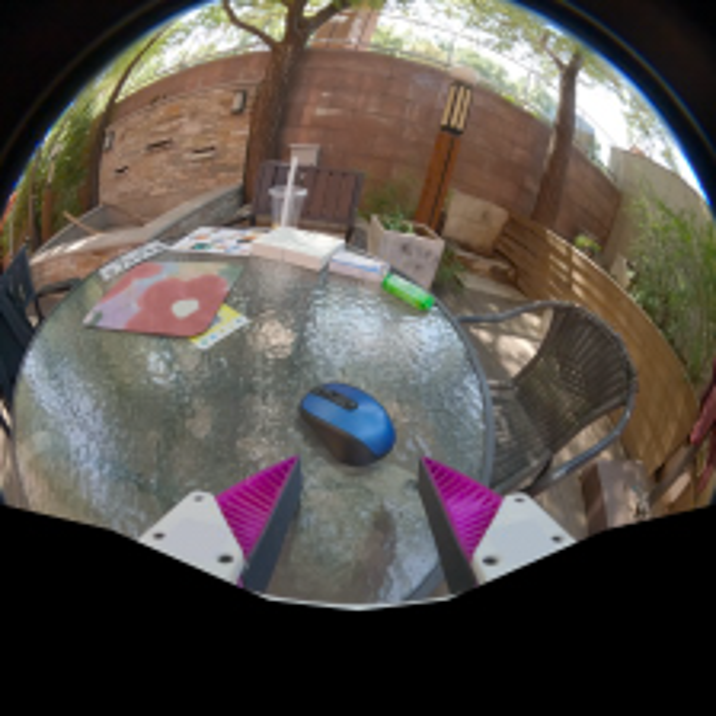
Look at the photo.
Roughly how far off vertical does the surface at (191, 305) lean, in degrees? 90
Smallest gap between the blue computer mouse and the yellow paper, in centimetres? 14
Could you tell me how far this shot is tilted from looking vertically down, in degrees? 49
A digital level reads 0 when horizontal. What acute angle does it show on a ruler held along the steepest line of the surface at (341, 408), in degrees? 15
